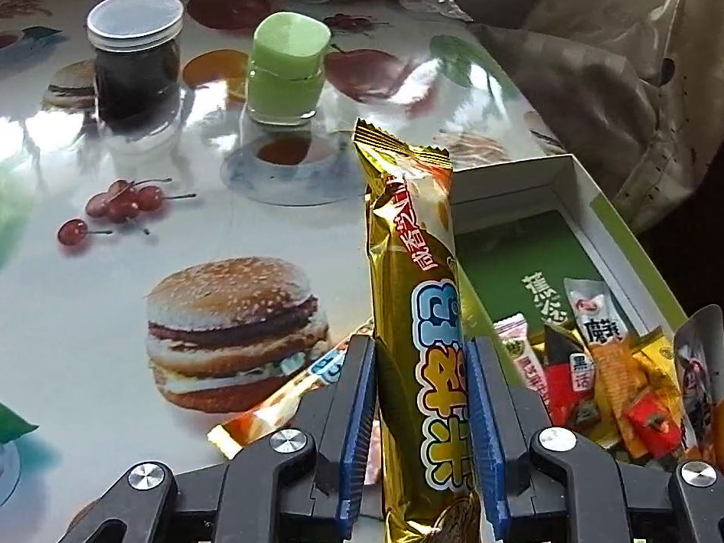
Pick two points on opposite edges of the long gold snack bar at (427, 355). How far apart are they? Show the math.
Real size ≈ 2.1 cm
Edges: (376, 359), (463, 353)
Size in the image = √((463 - 376)² + (359 - 353)²) = 87 px
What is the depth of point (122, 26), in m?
0.240
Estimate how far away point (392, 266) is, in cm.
12.3
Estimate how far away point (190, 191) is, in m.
0.257
